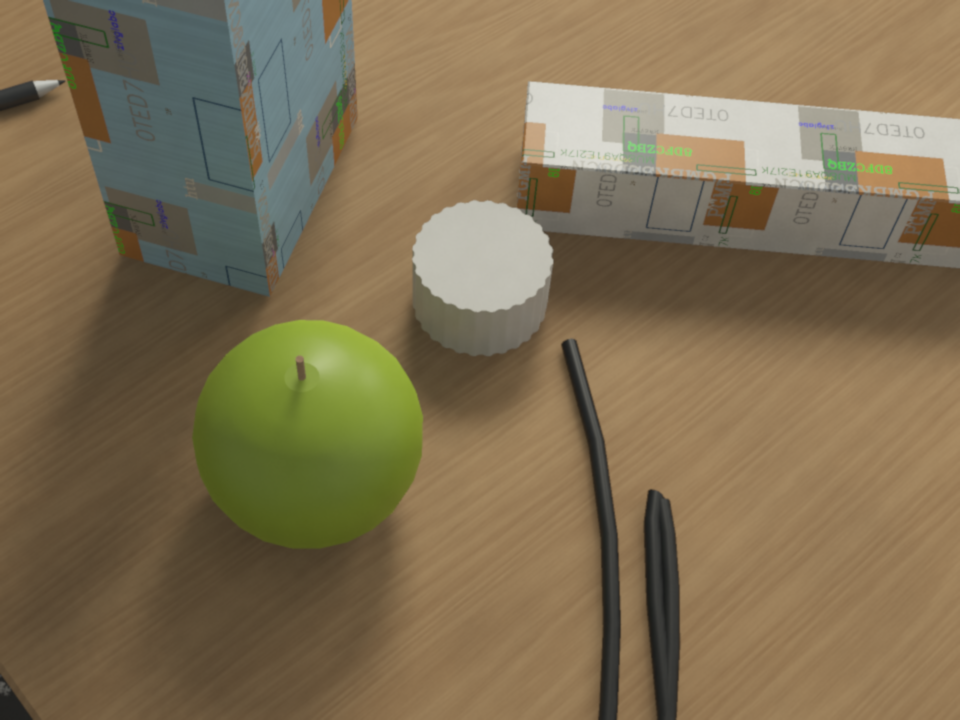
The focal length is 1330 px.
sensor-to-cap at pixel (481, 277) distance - 0.48 m
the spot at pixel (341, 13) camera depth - 0.50 m
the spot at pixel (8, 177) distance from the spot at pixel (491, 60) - 0.21 m
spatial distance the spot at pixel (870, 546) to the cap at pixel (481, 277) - 0.17 m
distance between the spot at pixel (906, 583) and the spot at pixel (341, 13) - 0.29 m
